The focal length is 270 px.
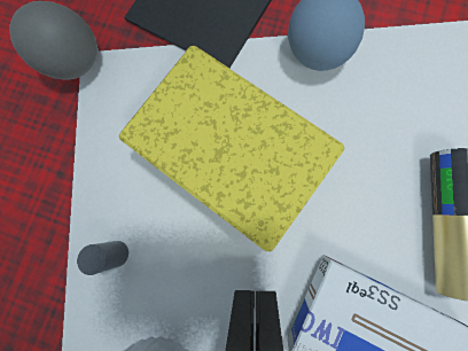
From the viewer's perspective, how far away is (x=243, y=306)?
4.54 inches

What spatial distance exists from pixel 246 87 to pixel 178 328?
0.429 feet

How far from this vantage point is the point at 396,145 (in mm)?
143

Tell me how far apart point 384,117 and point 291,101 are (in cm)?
5.4

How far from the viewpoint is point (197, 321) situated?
0.14 meters

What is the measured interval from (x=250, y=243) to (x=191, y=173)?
2.08 inches

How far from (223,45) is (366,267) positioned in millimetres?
153

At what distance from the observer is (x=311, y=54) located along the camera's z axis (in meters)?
0.13

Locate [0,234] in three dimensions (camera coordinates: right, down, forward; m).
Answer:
(-0.137, 0.035, 0.171)

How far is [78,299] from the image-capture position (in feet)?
0.52

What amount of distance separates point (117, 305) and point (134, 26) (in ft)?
0.56

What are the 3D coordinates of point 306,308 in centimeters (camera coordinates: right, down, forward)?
(3.5, 6.4, 12.4)

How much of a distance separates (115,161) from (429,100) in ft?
0.61

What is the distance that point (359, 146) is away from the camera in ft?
0.48

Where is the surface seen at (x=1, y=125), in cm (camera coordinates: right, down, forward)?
(-14.6, -3.2, 18.3)

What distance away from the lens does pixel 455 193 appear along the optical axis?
4.60 inches

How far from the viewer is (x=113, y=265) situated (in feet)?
0.47

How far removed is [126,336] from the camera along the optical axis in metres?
0.15
